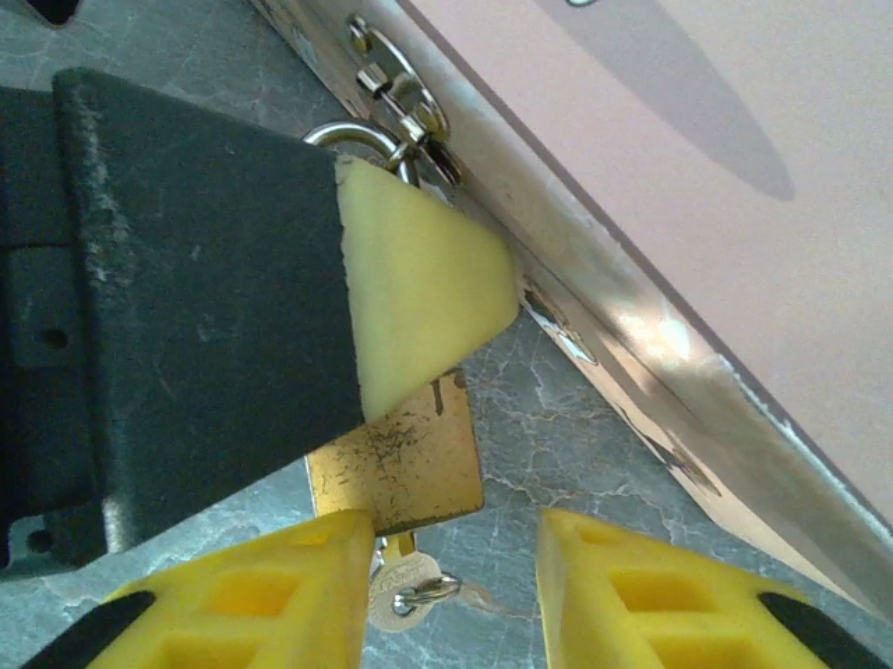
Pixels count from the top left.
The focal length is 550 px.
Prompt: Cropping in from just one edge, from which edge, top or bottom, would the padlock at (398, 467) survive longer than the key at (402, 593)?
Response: Bottom

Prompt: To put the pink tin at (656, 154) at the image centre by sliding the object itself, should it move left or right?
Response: Left

